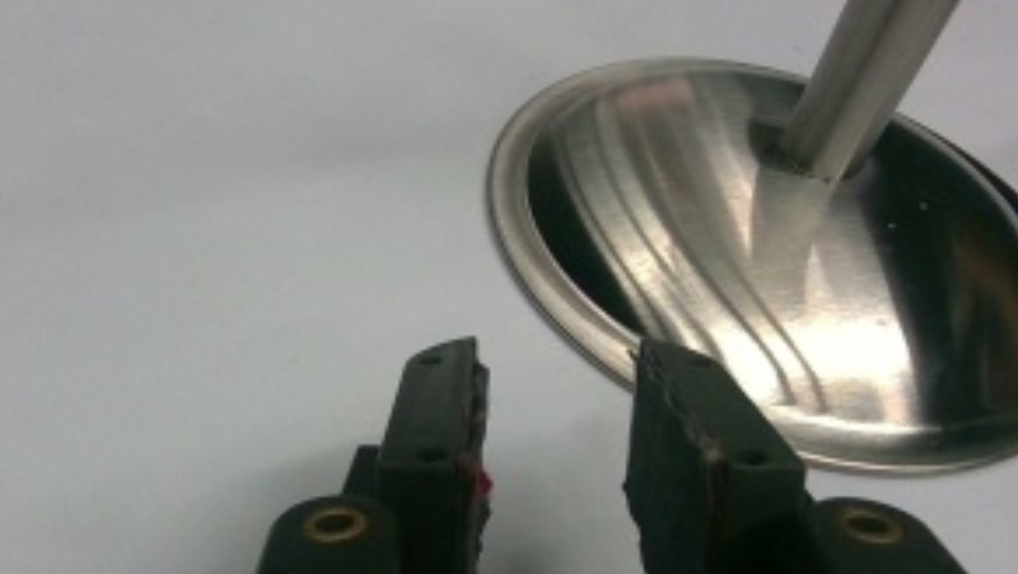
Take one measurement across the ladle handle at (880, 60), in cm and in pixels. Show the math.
Real size ~ 1.8 cm
Edges: (833, 34), (912, 79)
Apparent size = sqrt((912 - 833)**2 + (79 - 34)**2) = 91 px
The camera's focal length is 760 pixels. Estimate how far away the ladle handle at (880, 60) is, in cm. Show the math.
Distance from the camera = focal length * real size / apparent size = 760 * 1.8 / 91 = 15.0 cm
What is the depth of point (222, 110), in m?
0.193
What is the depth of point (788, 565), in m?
0.071
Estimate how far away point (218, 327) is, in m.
0.149
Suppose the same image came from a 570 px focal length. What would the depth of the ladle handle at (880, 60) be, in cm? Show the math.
Distance from the camera = focal length * real size / apparent size = 570 * 1.8 / 91 = 11.3 cm
